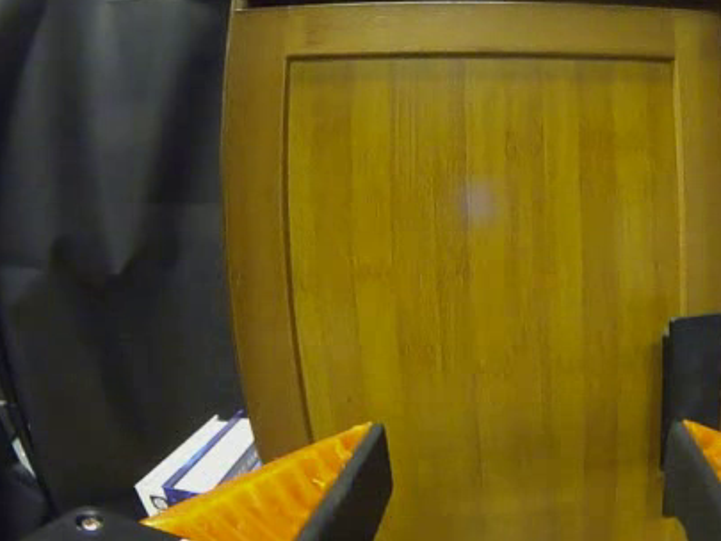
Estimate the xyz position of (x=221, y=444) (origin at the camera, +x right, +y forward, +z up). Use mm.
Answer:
(-115, 422, -155)

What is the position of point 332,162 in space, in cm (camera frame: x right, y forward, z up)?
(-1.5, 27.2, 5.8)

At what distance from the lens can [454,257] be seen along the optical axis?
0.897 ft

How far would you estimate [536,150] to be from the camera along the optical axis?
0.847 ft

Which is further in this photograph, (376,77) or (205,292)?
(205,292)

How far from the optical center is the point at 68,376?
0.60m

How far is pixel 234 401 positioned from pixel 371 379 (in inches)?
18.22

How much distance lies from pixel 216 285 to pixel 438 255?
45.6cm

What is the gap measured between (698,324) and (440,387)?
133mm

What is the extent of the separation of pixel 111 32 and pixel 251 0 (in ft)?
1.44

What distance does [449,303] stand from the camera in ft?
0.91

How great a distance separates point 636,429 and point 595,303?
3.56 inches

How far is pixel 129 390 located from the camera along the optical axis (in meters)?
0.67

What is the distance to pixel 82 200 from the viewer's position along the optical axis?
600mm

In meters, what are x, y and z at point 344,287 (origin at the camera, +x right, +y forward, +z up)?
(-0.008, 0.282, -0.010)

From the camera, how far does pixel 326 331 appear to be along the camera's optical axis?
0.29 m

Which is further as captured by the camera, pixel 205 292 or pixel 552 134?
pixel 205 292

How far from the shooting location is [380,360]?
0.945 ft

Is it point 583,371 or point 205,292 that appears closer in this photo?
point 583,371

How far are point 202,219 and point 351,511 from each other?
1.902 ft

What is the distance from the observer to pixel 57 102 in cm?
56.6
